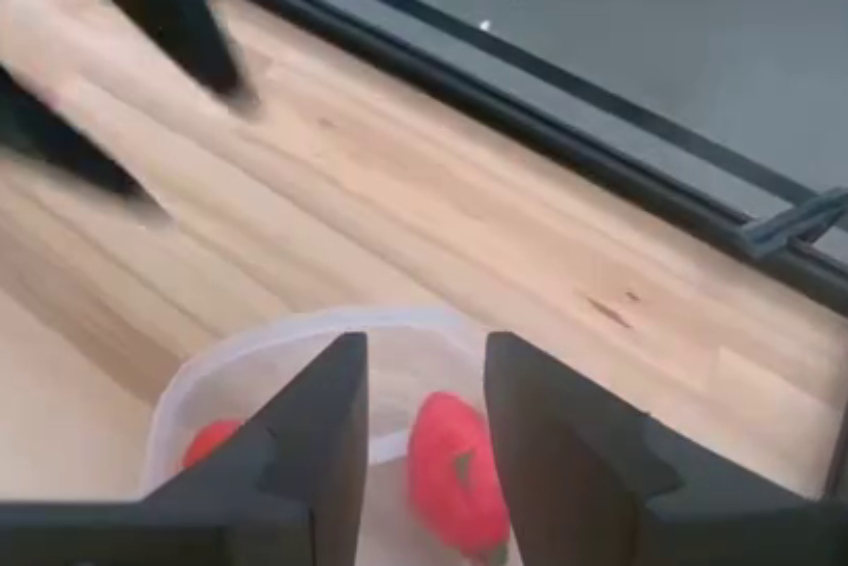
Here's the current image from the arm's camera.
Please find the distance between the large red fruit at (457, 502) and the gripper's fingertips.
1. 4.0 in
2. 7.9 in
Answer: 2.
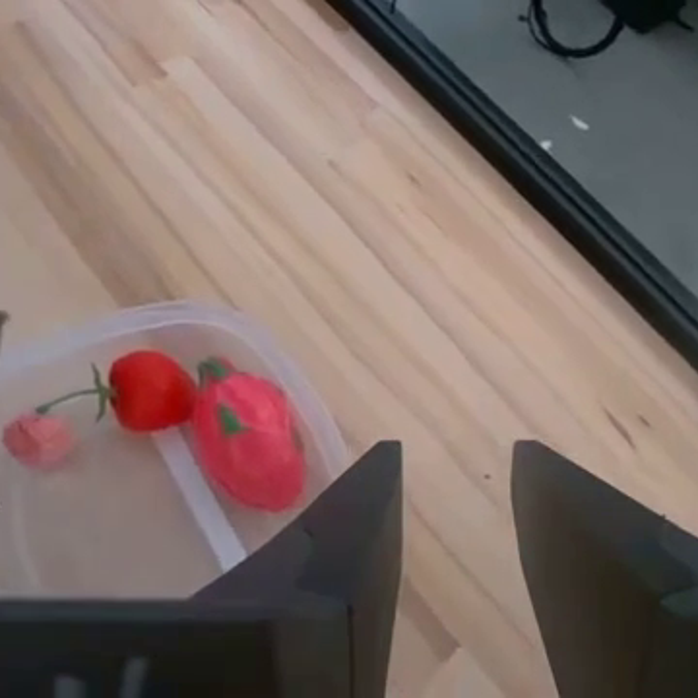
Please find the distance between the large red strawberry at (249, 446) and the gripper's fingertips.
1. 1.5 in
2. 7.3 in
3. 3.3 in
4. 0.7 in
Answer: 2.
